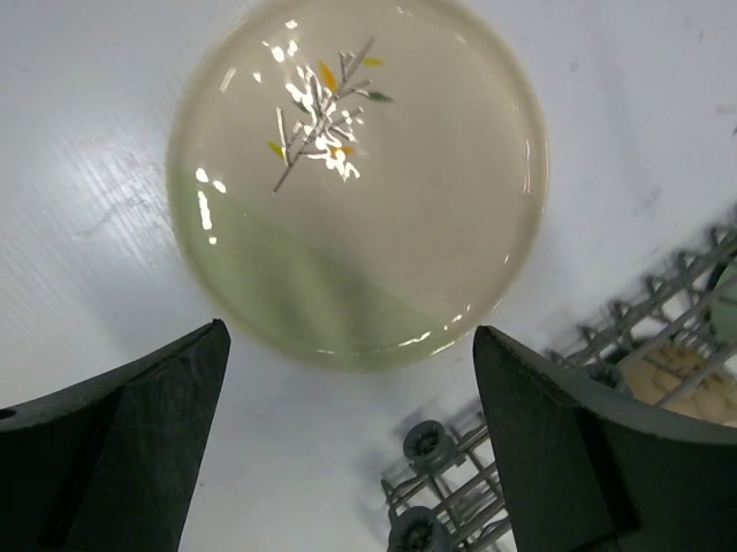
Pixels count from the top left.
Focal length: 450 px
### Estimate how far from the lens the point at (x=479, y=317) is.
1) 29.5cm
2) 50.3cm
1) 29.5cm

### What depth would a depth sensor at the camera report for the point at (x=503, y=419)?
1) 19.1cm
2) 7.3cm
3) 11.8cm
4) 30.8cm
3) 11.8cm

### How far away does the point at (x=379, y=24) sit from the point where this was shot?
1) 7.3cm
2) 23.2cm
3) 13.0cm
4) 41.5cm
2) 23.2cm

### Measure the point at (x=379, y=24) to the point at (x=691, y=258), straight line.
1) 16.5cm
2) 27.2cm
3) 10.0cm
2) 27.2cm

